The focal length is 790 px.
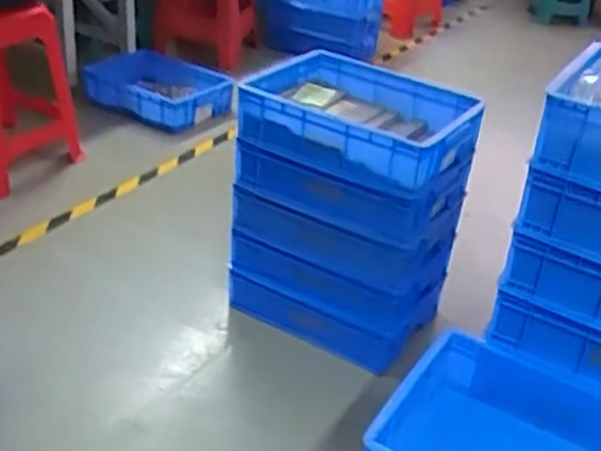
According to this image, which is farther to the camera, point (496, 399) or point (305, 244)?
point (305, 244)

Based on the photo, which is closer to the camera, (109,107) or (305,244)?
(305,244)

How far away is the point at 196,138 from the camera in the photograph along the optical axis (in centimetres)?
240.9

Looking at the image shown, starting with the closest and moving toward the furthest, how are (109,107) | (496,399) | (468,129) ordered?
(496,399) < (468,129) < (109,107)

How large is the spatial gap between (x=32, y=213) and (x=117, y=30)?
40.70 inches

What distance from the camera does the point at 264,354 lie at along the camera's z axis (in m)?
1.735

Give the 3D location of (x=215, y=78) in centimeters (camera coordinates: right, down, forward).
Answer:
(-27.2, -47.3, 256.5)

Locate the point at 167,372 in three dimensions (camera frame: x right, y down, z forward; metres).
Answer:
(-0.259, 0.288, 1.560)

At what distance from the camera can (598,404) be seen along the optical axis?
1.129 meters

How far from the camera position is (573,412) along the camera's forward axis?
45.42 inches

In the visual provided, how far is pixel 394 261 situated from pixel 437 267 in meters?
0.230

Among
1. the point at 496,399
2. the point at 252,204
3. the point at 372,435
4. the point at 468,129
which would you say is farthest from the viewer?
the point at 252,204

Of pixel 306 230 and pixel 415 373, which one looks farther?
pixel 306 230

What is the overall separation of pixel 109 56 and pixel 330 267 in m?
1.563

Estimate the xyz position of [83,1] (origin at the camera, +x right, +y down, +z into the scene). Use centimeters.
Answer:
(-72.4, -74.9, 270.3)

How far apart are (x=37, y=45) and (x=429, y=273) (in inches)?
47.06

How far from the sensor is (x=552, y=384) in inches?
45.66

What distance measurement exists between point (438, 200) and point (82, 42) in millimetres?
1663

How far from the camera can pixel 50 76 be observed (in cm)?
214.5

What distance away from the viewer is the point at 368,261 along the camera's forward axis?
1455mm

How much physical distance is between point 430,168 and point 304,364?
0.555m

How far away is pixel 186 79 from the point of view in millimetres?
2607

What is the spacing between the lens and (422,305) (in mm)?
1647
